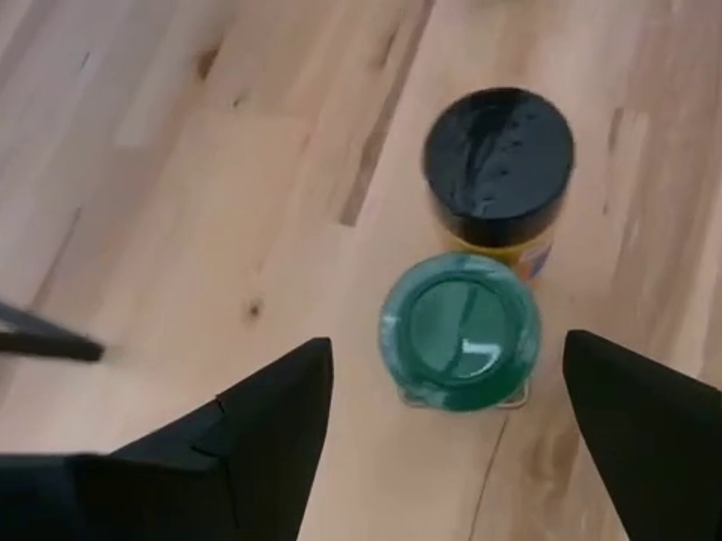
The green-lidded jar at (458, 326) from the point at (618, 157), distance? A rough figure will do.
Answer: Approx. 7 inches
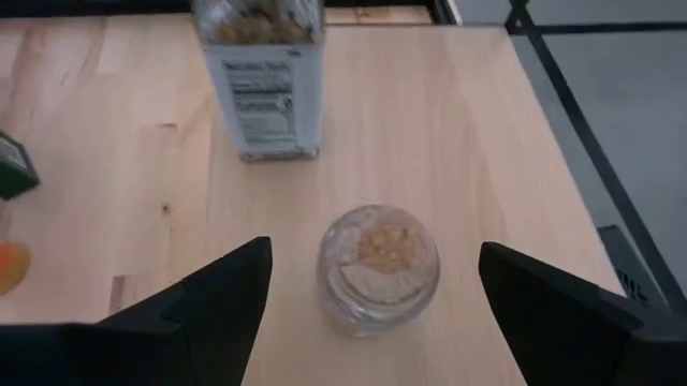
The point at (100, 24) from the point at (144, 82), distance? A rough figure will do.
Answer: Approx. 5 inches
